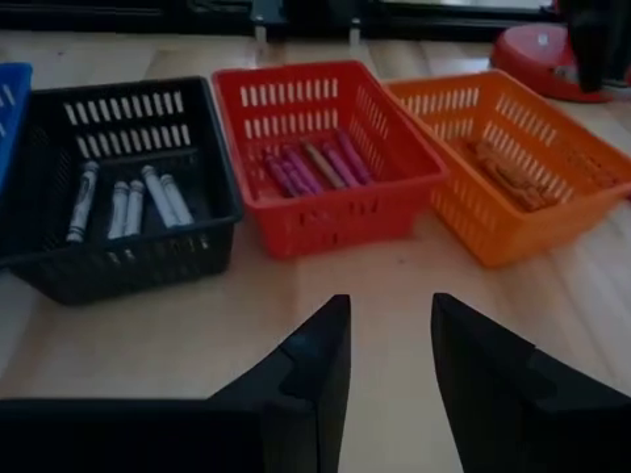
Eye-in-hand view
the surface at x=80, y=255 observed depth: 196 millimeters.
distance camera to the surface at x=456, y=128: 340 millimeters.
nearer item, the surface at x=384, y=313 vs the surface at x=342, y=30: The surface at x=384, y=313.
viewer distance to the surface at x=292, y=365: 68 millimeters.
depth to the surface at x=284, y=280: 248 millimeters.
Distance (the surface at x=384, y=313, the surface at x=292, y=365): 172 millimeters.
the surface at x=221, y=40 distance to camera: 486 millimeters.
